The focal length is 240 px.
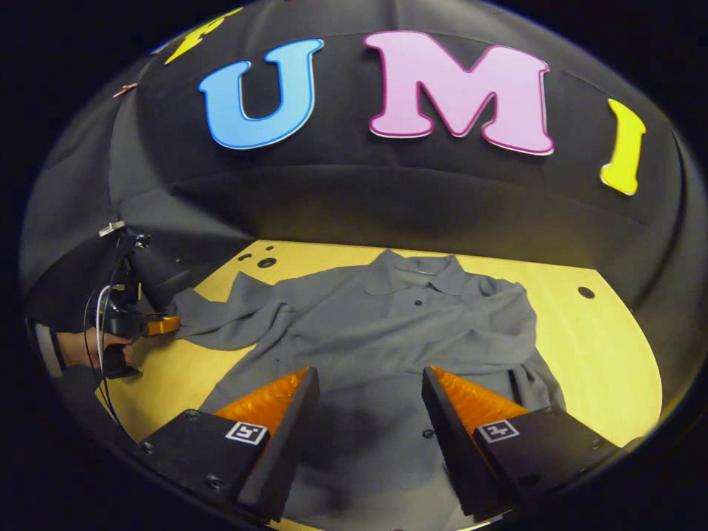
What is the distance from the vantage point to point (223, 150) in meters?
0.450

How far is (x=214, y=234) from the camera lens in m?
0.634

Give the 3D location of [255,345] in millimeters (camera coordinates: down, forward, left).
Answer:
(146, 343, 163)

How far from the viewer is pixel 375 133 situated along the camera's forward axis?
1.246ft

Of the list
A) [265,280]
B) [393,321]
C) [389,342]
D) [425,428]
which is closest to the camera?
[425,428]

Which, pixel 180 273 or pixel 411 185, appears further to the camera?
pixel 180 273

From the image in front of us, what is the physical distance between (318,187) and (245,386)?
1.524 ft

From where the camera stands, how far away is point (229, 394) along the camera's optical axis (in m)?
0.256

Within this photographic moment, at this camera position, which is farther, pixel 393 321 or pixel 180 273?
pixel 180 273

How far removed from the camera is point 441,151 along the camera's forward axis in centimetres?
37.8

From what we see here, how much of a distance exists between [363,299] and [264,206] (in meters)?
0.378

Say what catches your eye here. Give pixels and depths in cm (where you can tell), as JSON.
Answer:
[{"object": "grey collared garment", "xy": [397, 324], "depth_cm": 36.6}, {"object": "pale wooden bench", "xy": [602, 355]}]

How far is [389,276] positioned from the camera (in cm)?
49.7

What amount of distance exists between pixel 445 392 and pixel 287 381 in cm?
9.1

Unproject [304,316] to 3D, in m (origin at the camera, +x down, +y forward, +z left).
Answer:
(0.103, 0.408, 0.088)

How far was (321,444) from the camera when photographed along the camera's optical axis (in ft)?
0.636

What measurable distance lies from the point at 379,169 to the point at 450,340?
0.380m

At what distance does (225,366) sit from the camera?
31.9cm
